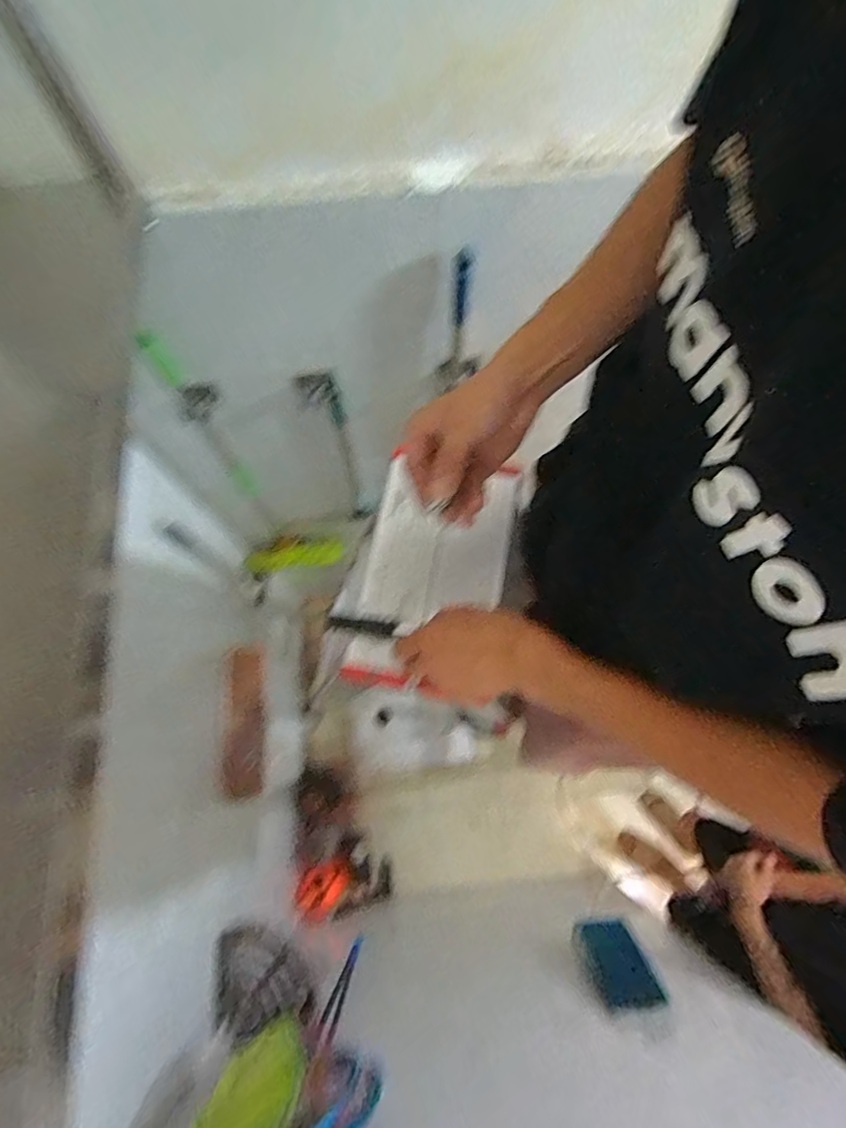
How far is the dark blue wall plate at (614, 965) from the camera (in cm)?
111.3
